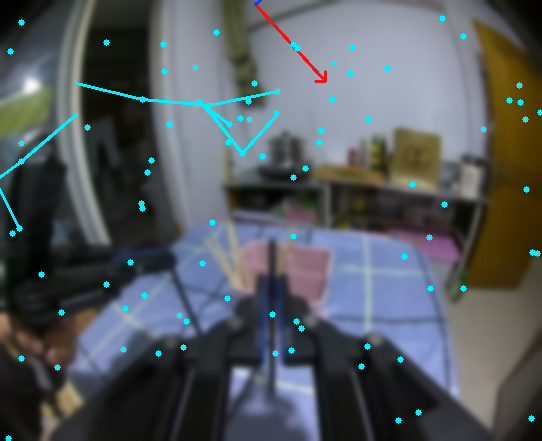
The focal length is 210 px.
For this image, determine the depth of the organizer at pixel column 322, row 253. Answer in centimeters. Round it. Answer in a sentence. I'd say 33 centimeters.
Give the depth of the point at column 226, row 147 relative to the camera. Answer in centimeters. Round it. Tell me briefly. Roughly 144 centimeters.
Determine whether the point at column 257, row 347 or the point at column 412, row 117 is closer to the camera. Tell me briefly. Closer: the point at column 257, row 347
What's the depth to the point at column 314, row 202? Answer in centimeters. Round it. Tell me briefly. Around 130 centimeters.
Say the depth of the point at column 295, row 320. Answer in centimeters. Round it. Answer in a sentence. I'd say 8 centimeters.
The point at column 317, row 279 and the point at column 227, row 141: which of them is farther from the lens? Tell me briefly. Farther: the point at column 227, row 141
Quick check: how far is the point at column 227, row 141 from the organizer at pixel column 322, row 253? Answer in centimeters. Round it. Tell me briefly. Around 136 centimeters.
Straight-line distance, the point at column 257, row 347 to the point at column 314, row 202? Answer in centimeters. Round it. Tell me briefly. Looks like 128 centimeters.
